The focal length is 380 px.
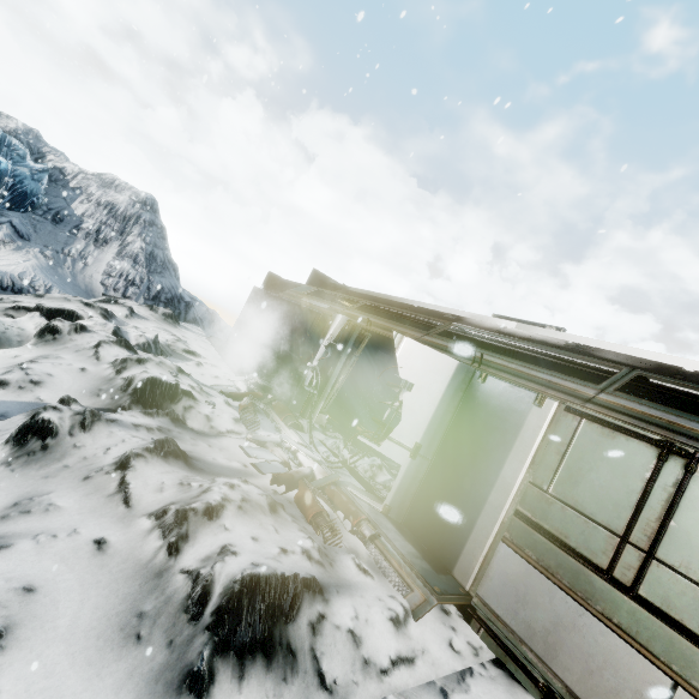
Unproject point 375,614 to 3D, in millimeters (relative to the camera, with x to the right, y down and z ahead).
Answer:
(280, 2736, 3988)

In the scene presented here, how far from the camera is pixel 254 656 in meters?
3.17

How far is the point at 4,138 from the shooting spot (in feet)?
52.6

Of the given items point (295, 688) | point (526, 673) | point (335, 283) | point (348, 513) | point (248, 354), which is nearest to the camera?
point (295, 688)

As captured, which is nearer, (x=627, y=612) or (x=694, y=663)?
(x=694, y=663)

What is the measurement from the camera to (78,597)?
3155mm

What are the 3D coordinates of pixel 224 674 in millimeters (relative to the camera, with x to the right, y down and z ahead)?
(-947, 2486, 2992)

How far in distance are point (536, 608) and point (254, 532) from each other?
3116 millimetres

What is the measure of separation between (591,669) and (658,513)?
5.21ft

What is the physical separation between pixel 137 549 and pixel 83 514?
75 centimetres

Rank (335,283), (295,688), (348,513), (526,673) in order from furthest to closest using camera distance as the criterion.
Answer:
(335,283), (348,513), (526,673), (295,688)

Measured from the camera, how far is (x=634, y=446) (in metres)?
3.96

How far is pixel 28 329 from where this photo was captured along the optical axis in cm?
865

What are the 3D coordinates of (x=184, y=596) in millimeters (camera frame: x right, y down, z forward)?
(-1370, 2057, 3255)

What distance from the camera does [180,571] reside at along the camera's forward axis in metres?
3.43

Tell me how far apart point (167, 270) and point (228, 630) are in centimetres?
1851

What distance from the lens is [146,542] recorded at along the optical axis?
3.69m

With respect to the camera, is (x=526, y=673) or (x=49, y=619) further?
(x=526, y=673)

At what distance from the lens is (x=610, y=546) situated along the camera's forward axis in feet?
12.5

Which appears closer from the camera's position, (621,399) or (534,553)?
(534,553)

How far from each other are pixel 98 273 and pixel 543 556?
17.9 m

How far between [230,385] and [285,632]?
7.36 meters

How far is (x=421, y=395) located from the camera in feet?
20.2
